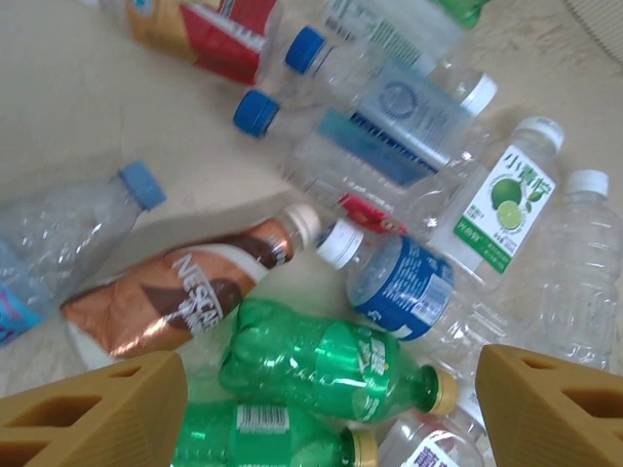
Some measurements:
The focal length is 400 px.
Loading items starting from the right side of the image, is the blue-capped bottle at column 60, row 232 loaded after or before the green bottle at column 341, row 370? Answer in JSON.
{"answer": "after"}
If this photo were turned upside down, which would then appear higher in it: the green bottle at column 341, row 370 or the blue-capped bottle at column 60, row 232? Answer in JSON.
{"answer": "the green bottle"}
Packing a shelf left to right in the order shown in the photo, does the blue-capped bottle at column 60, row 232 go in before or after the green bottle at column 341, row 370? Answer in JSON.
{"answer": "before"}
